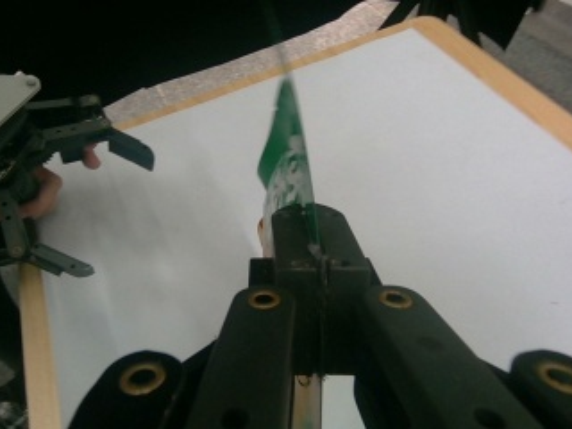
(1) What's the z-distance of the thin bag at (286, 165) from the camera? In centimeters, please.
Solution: roughly 13.1cm
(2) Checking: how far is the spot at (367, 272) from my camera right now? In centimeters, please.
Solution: roughly 8.1cm
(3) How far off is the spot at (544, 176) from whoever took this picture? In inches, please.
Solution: roughly 14.4in
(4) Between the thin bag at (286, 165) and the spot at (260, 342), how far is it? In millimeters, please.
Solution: roughly 79mm
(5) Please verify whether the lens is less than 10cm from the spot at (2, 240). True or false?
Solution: false
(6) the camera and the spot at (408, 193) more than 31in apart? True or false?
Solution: false
